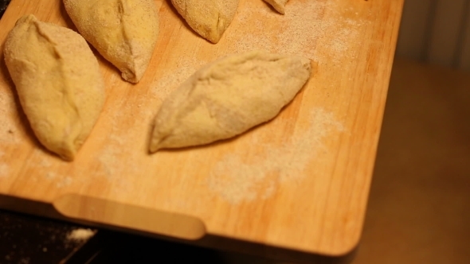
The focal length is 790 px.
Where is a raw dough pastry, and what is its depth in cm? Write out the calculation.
Pixel: (228, 98)
Edge pixels: (151, 137), (309, 60)
Size in the image = √((309 - 151)² + (137 - 60)²) = 176 px
Real size ≈ 12.2 cm
Depth = focal length · real size / size in the image = 790 · 12.2 / 176 = 54.8 cm
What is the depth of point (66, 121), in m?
0.545
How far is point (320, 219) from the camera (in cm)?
51.7
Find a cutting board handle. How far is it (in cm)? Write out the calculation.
Pixel: (129, 216)
Edge pixels: (54, 202), (204, 231)
Size in the image = √((204 - 54)² + (231 - 202)²) = 153 px
Real size ≈ 10.1 cm
Depth = focal length · real size / size in the image = 790 · 10.1 / 153 = 52.2 cm
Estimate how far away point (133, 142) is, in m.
0.554
